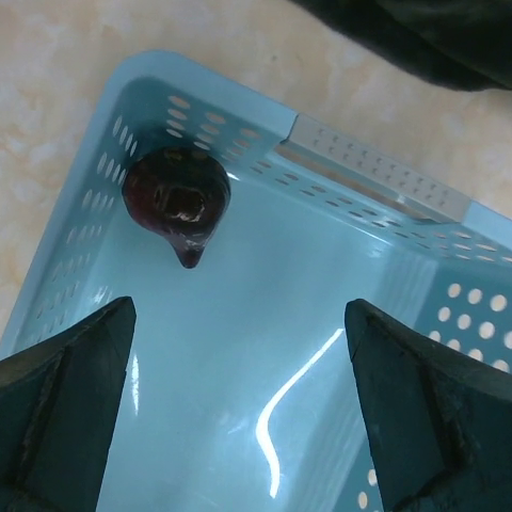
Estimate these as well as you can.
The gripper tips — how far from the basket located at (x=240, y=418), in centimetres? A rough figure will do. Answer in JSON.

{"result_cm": 12}

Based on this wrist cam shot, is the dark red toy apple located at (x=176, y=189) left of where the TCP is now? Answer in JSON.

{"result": true}

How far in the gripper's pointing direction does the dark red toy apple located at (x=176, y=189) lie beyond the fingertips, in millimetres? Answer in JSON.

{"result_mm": 60}

